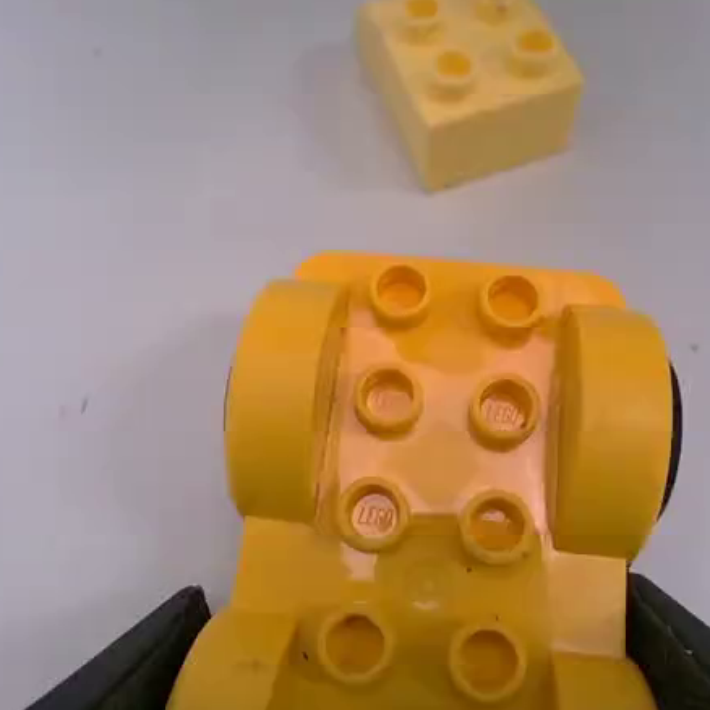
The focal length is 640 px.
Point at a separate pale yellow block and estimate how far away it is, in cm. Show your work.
Location: (470, 93)
Edge pixels: (384, 102), (561, 43)
Size in pixels = √((561 - 384)² + (102 - 43)²) = 187 px
True size ≈ 3.7 cm
Depth = focal length × true size / size in pixels = 640 × 3.7 / 187 = 12.7 cm
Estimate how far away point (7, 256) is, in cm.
12.7
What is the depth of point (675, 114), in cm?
13.8
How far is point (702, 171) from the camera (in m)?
0.13
